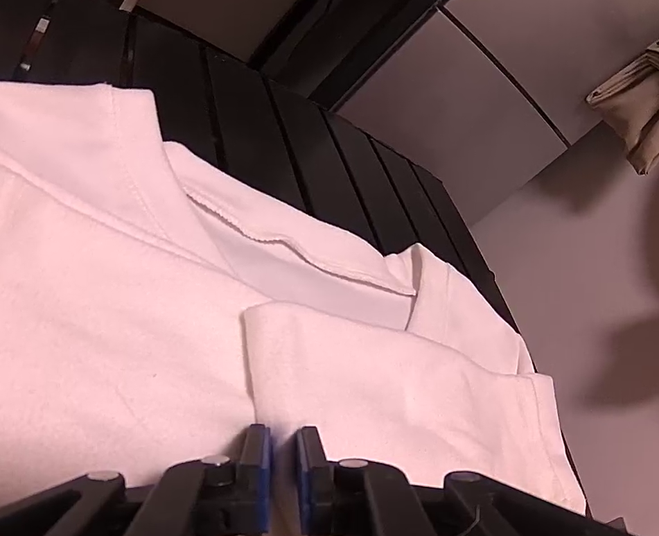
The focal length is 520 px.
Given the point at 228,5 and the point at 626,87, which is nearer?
the point at 626,87

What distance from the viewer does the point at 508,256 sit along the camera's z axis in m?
1.268

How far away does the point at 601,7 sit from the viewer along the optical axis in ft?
2.853

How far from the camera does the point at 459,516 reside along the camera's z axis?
0.085 m

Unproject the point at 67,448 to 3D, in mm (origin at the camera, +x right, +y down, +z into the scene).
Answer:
(-65, 45, 112)

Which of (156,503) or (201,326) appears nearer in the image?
(156,503)

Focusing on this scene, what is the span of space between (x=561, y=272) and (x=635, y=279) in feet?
0.634

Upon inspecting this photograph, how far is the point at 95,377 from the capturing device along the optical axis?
5.08 inches

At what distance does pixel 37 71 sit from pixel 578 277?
1152 millimetres

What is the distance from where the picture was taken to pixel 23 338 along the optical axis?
0.120m

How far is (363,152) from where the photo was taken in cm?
43.6

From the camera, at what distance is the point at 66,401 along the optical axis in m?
0.119

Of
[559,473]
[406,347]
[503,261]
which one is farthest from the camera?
[503,261]

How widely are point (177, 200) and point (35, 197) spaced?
71 mm

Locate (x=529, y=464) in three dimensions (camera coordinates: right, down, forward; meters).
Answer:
(0.117, 0.108, 0.265)

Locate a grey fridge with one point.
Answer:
(560, 21)

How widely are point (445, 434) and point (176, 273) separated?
12.7 centimetres

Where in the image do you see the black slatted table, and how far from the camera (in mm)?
(283, 125), 362 mm

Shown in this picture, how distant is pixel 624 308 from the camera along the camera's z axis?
994mm

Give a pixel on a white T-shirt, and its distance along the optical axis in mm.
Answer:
(41, 333), 125 mm
